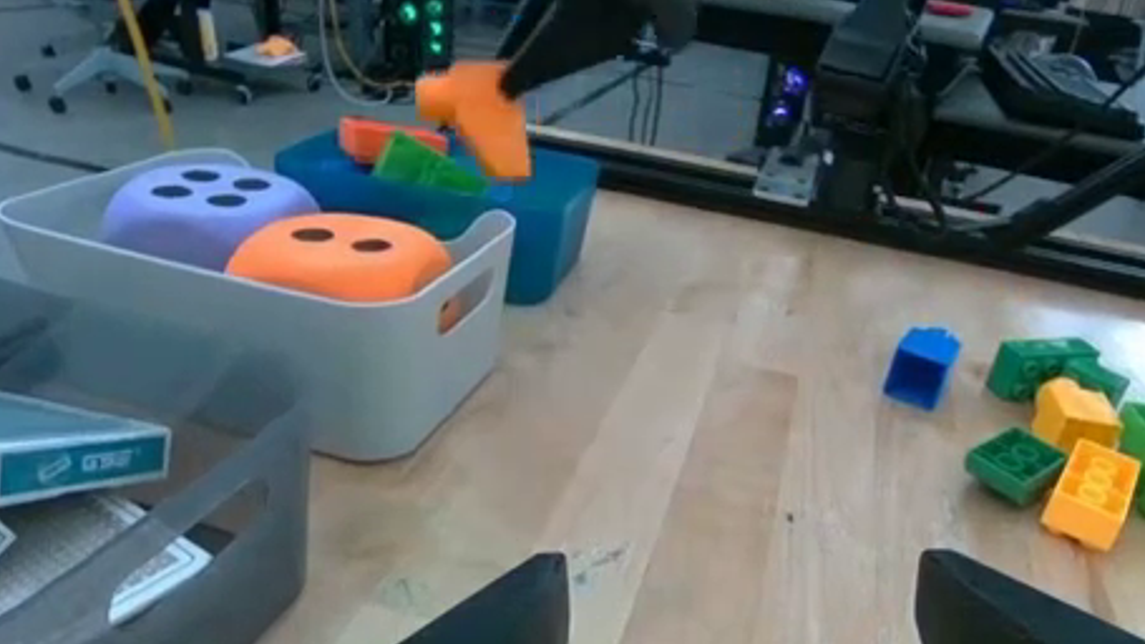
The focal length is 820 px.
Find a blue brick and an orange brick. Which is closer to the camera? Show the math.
Blue brick: at (927, 350), depth ≈ 47.9 cm
Orange brick: at (1090, 504), depth ≈ 38.3 cm
Compare the depths: 38.3 < 47.9
Closer: orange brick
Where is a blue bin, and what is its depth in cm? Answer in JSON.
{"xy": [552, 217], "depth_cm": 49.4}
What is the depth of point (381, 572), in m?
0.320
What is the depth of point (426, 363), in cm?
36.3
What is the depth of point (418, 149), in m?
0.497
